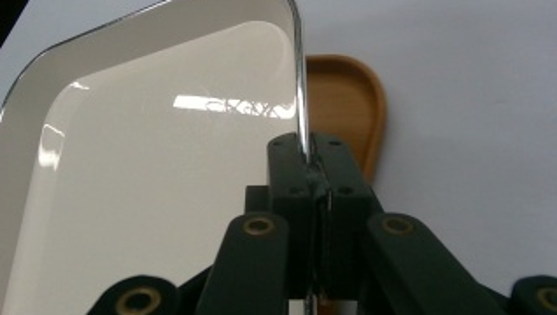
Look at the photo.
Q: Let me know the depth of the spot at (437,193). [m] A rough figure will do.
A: 0.15 meters
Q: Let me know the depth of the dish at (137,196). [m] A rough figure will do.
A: 0.17 meters
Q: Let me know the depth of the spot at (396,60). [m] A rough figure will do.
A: 0.18 meters
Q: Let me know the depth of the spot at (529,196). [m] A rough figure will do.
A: 0.13 meters
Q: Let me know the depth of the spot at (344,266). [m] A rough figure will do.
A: 0.08 meters
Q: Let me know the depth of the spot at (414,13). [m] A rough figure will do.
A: 0.18 meters
